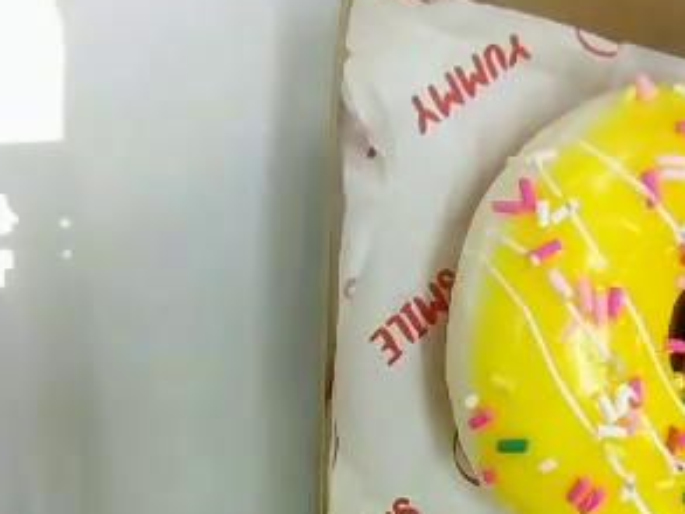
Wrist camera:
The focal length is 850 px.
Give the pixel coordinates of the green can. Green can not found
Locate the yellow donut and estimate the distance from the camera (inches). (660,328), 4.8 inches
